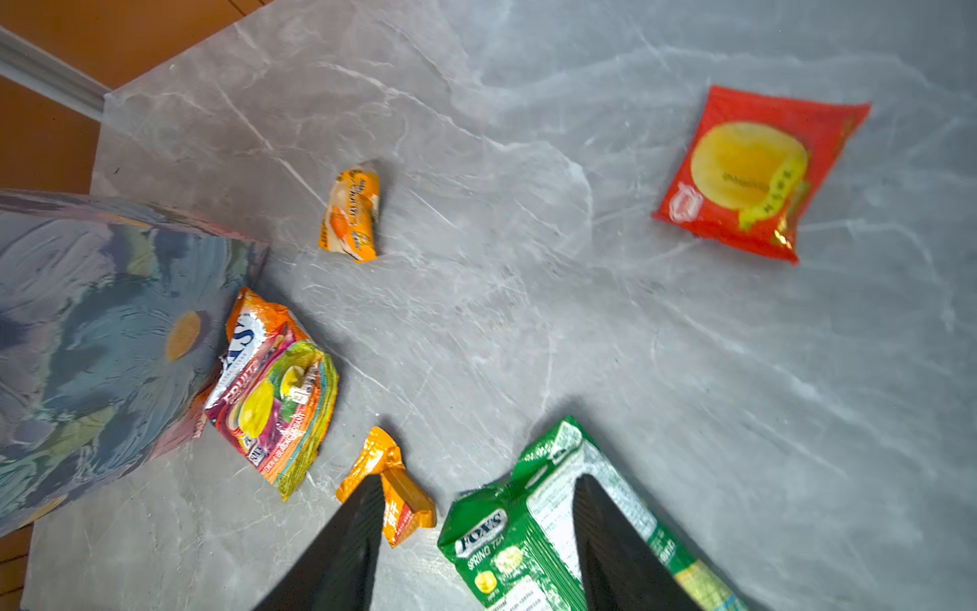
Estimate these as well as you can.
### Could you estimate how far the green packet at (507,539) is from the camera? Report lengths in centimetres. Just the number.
21.9

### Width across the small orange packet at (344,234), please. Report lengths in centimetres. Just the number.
4.6

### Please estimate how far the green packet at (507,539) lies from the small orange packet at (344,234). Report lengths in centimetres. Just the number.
26.1

